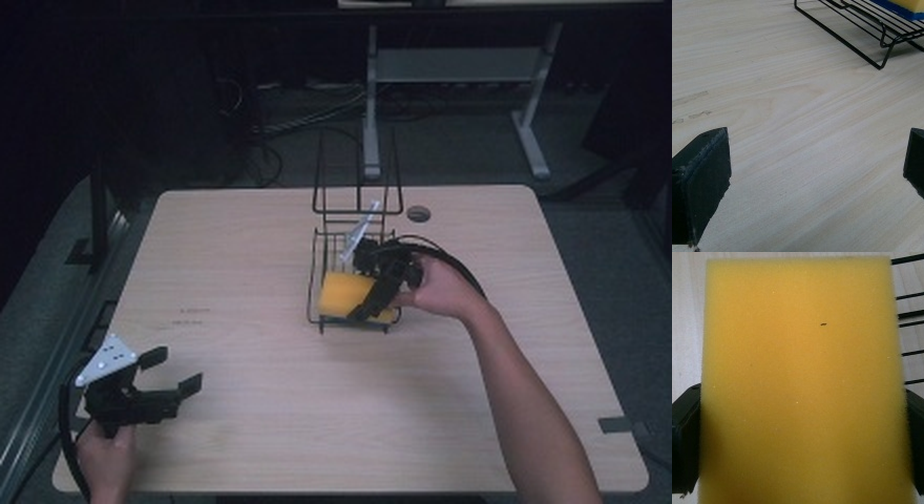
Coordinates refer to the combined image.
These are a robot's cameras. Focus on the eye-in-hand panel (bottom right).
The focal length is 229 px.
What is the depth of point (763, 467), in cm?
7.1
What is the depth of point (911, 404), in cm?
7.7
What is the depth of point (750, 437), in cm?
7.3
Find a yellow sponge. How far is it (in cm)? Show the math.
Location: (798, 382)
Edges: (702, 380), (902, 380)
Size in pixels = 902 - 702 = 200 px
Physical size ~ 6.7 cm
Distance = focal length * physical size / size in pixels = 229 * 6.7 / 200 = 7.7 cm
